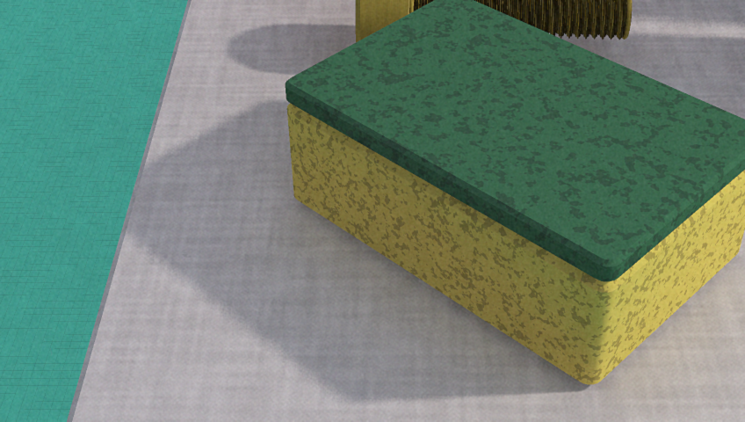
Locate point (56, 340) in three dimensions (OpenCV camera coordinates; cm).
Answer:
(-40.1, 16.5, 139.7)

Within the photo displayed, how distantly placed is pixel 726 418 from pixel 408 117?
3.82 inches

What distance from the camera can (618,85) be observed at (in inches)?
10.48

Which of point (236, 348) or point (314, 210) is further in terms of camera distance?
point (314, 210)

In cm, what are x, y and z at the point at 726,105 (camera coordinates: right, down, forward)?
(10.5, -3.1, 32.5)

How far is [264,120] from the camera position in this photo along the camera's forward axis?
32.4 centimetres

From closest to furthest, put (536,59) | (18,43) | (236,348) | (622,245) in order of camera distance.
(622,245) → (236,348) → (536,59) → (18,43)

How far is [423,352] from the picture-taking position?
252mm

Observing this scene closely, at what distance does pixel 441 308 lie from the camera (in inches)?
10.33

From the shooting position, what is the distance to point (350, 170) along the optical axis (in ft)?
0.875

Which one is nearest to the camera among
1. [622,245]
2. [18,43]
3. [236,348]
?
[622,245]

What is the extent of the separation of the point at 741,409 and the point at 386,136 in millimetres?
98

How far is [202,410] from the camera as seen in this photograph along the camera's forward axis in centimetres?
24.0

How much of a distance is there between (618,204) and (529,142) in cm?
2.8

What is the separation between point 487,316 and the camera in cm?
25.5

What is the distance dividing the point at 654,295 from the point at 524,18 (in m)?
0.122

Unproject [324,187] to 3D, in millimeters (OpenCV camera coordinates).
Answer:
(-12, -6, 279)

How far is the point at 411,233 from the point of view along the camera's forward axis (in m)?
0.261

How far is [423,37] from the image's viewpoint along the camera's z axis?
0.285 meters

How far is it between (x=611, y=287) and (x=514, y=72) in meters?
0.071

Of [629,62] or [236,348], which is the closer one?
[236,348]

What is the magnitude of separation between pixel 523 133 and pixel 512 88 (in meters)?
0.019

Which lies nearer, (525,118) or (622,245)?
(622,245)
